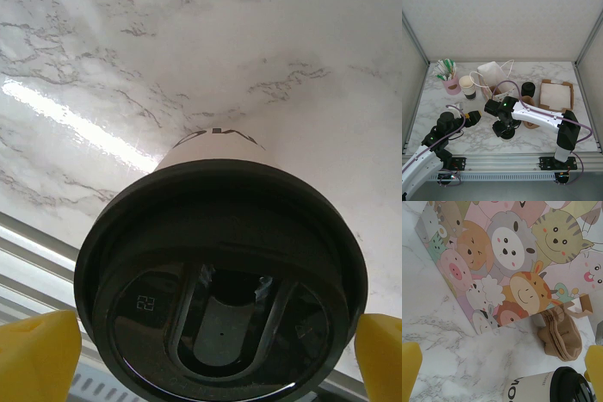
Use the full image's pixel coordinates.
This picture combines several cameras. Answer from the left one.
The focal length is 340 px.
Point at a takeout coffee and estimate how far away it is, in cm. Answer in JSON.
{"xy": [220, 248], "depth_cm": 7.5}
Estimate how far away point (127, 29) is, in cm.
17.1
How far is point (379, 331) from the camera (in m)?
0.081
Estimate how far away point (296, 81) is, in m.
0.181
